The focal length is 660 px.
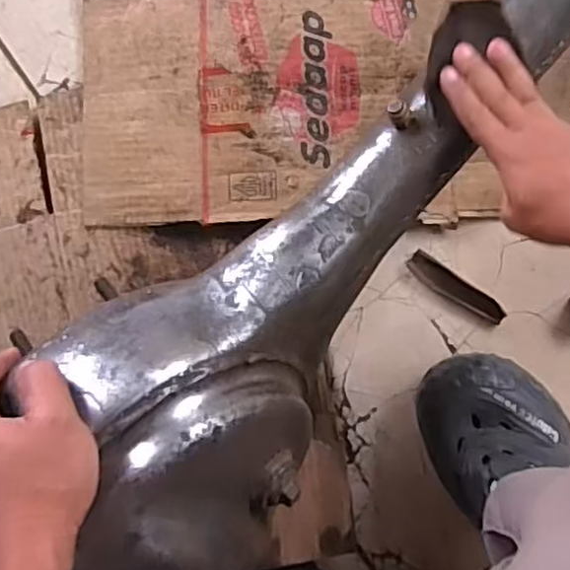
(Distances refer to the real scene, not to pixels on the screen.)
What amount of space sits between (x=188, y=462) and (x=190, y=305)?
0.327ft

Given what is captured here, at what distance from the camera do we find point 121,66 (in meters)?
0.646

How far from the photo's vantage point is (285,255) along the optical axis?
1.576 feet

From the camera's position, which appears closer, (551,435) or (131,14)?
(551,435)

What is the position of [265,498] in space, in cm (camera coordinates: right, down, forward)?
(-1.1, 14.5, 50.0)

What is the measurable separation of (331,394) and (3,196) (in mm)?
376

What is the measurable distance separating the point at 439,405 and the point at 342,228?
20.4cm

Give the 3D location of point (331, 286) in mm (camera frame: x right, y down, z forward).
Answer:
(36, -1, 492)

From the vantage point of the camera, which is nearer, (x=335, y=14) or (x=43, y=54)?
(x=335, y=14)

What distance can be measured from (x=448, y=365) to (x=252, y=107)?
0.299 m

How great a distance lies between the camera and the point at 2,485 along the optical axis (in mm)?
383

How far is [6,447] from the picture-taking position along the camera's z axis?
385 millimetres

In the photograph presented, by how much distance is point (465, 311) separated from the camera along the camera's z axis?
2.031 feet

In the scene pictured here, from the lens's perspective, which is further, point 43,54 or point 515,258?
point 43,54

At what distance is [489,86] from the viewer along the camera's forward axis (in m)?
0.452

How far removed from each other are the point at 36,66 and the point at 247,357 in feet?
1.332

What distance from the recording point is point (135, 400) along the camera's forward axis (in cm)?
42.4

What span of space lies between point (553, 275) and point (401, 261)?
0.461 ft

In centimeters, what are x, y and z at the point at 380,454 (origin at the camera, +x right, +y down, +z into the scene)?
(9.3, 15.6, 66.0)

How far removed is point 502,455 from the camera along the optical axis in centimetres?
55.7

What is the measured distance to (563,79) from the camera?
56.5cm
